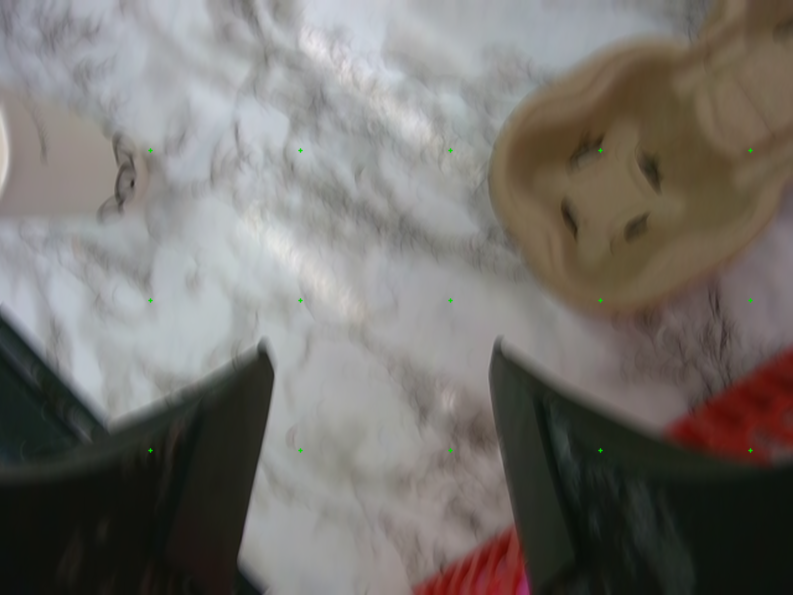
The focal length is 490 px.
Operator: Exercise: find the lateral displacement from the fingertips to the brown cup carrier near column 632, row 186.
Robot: right 12.4 centimeters
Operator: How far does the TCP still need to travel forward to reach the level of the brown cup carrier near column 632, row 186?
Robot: approximately 11.8 centimeters
